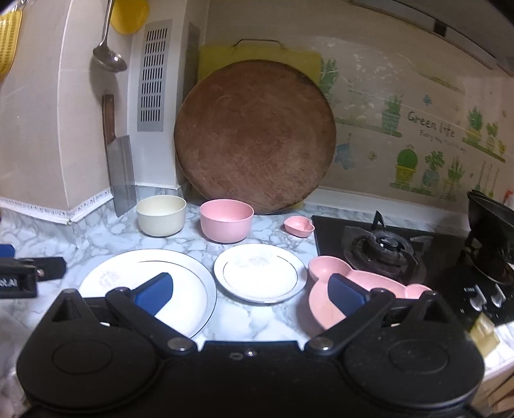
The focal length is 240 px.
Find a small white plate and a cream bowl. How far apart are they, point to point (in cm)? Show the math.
Small white plate: pixel (260, 277), depth ≈ 40.2 cm
Cream bowl: pixel (161, 220), depth ≈ 45.7 cm
Gap across the image ≈ 21.9 cm
Depth gap = 45.7 - 40.2 = 5.5 cm
Straight-line distance = √(gap across the image² + depth gap²) = √(21.9² + 5.5²) = 22.6 cm
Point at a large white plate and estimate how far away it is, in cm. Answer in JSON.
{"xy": [193, 289], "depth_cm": 33.5}
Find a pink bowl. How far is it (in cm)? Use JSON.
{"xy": [226, 225], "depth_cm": 46.0}
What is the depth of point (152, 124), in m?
0.544
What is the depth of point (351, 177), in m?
0.681
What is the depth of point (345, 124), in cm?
61.8
